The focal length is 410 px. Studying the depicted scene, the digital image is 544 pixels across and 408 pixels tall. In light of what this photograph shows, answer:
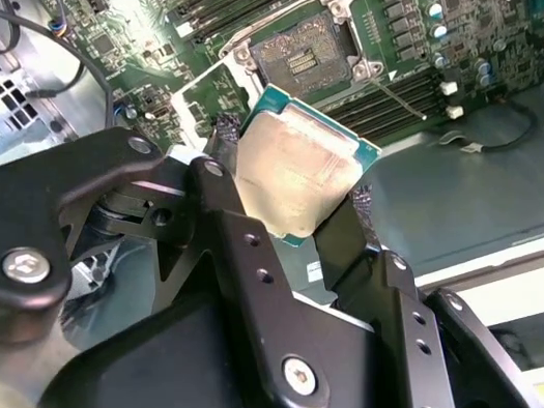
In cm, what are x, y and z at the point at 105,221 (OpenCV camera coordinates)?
(-4.0, 0.4, 9.8)

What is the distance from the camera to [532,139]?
0.882ft

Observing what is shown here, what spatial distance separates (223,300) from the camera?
7.6 centimetres

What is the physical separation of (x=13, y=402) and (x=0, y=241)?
2.3 cm

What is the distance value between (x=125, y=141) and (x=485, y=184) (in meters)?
0.230

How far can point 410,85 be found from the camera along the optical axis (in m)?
0.304

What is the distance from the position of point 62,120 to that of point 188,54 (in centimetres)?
12.8

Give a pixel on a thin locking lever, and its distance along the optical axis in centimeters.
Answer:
(405, 104), 31.1 centimeters

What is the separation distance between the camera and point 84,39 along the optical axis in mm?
284

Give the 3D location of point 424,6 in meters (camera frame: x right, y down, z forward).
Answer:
(0.100, -0.130, 0.273)

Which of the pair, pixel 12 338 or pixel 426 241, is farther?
pixel 426 241

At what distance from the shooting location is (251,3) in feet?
0.887

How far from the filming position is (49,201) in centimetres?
7.2

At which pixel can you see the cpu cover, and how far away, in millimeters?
(207, 86), 305 millimeters

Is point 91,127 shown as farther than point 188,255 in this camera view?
Yes

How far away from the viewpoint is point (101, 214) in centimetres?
9.7

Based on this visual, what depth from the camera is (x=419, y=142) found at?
0.327 m

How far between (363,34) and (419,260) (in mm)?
158

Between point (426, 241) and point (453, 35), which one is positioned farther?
point (453, 35)
